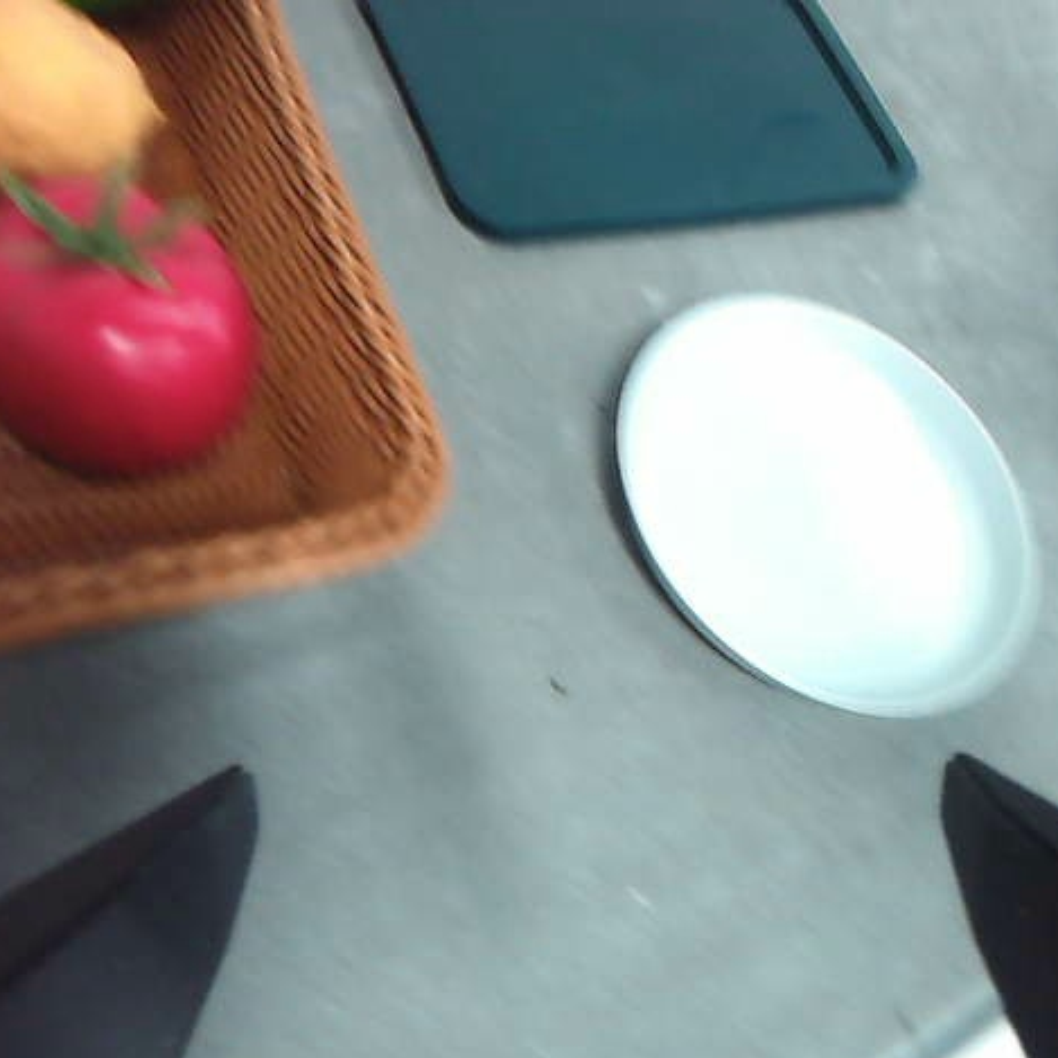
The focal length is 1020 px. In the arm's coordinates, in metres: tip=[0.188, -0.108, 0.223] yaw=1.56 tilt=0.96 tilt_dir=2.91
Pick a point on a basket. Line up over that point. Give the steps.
Basket: pixel (350, 483)
Spot straight below the gripper: (385, 1029)
Error right in the picture ~ -0.035 m
Error up in the picture ~ 0.146 m
Picture right, in the arm's axes = (cos(yaw), sin(yaw)) = (cos(1.56), sin(1.56)) = (0.011, 1.000)
Picture up, in the arm's axes = (-sin(yaw), cos(yaw)) = (-1.000, 0.011)
Move = error right * picture right + error up * picture up = -0.035 * (0.011, 1.000) + 0.146 * (-1.000, 0.011) = (-0.146, -0.033) m
Goal = tip + move = (0.188, -0.108) + (-0.146, -0.033) = (0.042, -0.141) m
Distance to move = sqrt((-0.146)**2 + (-0.033)**2) = 0.150 m
Already lined up (within 0.02 m)? 0.150 >= 0.02, so no
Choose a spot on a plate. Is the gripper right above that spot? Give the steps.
Plate: pixel (824, 504)
Spot straight below the gripper: (385, 1029)
Error right in the picture ~ 0.158 m
Error up in the picture ~ 0.204 m
Picture right, in the arm's axes = (cos(yaw), sin(yaw)) = (cos(1.56), sin(1.56)) = (0.011, 1.000)
Picture up, in the arm's axes = (-sin(yaw), cos(yaw)) = (-1.000, 0.011)
Move = error right * picture right + error up * picture up = 0.158 * (0.011, 1.000) + 0.204 * (-1.000, 0.011) = (-0.202, 0.160) m
Goal = tip + move = (0.188, -0.108) + (-0.202, 0.160) = (-0.014, 0.052) m
Distance to move = sqrt((-0.202)**2 + 0.160**2) = 0.258 m
Lined up (within 0.02 m)? 0.258 >= 0.02, so no
